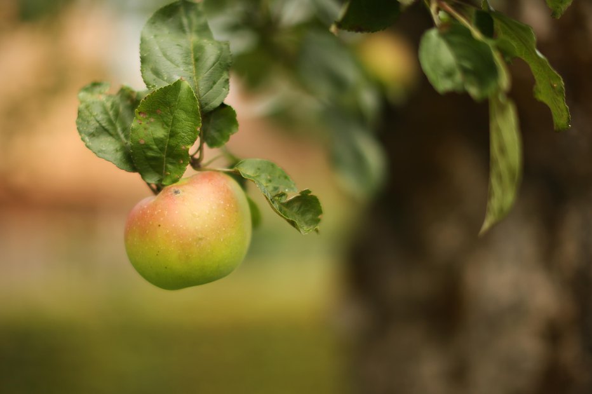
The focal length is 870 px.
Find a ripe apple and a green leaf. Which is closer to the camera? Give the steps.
Ripe apple: at (189, 232), depth ≈ 43.5 cm
Green leaf: at (502, 160), depth ≈ 54.2 cm
Comparison: 43.5 < 54.2
Closer to the camera: ripe apple
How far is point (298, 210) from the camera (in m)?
0.438
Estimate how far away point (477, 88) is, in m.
0.488
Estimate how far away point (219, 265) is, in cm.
44.2
